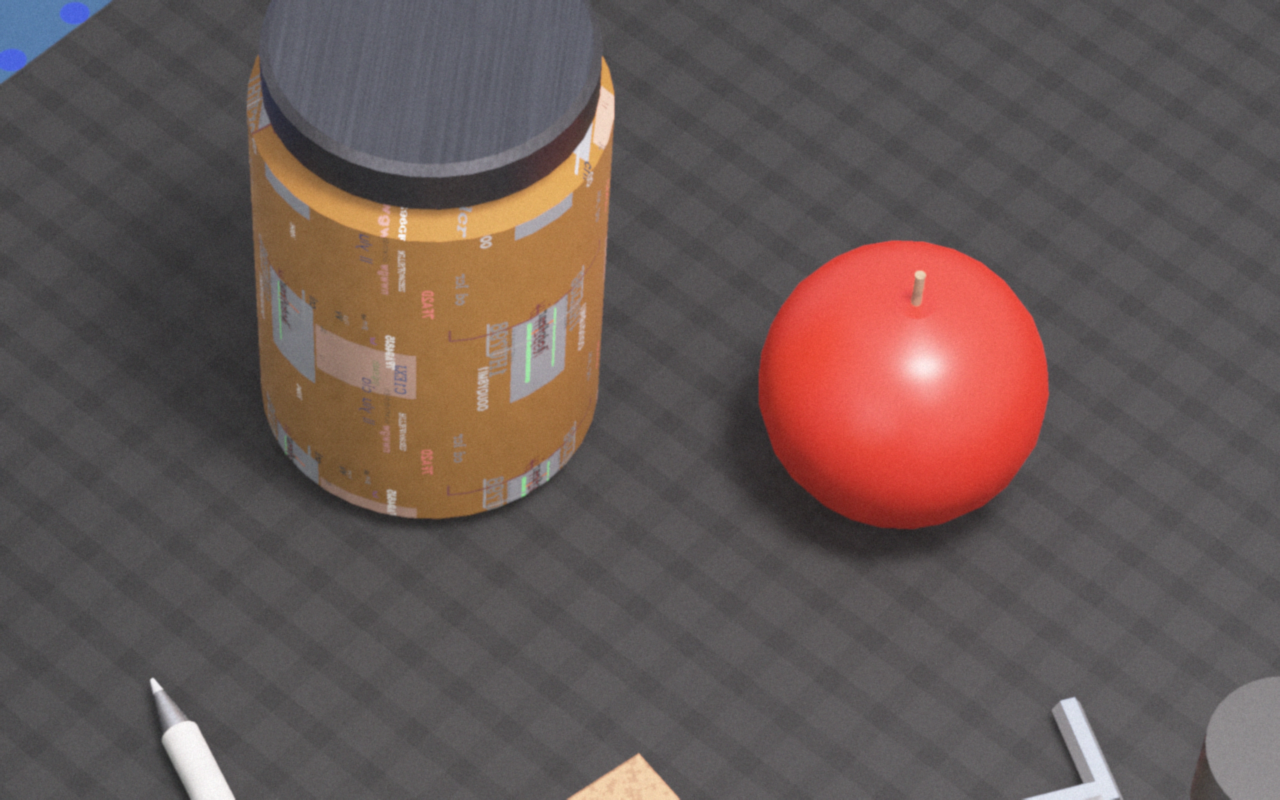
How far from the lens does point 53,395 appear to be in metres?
0.989

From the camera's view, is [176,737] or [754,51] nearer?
[176,737]

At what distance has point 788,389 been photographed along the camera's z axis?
942mm

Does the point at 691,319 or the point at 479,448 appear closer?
the point at 479,448

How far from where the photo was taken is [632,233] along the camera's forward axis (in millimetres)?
1028

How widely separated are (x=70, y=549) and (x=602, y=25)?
0.705ft

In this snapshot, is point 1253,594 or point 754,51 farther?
point 754,51

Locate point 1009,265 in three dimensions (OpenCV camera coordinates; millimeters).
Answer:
(94, -34, 1027)

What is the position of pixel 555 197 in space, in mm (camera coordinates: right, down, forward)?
(-19, -45, 888)

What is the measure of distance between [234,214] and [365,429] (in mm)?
109

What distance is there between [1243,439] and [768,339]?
0.128 m

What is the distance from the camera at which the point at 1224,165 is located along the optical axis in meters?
1.050

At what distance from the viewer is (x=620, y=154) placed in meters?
1.043

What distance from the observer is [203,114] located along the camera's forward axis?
1.045 meters

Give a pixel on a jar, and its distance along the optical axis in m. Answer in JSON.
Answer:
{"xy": [430, 243], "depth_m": 0.881}

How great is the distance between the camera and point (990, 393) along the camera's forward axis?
3.063ft

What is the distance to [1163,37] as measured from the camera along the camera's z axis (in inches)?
42.38

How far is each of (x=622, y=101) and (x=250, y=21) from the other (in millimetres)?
102
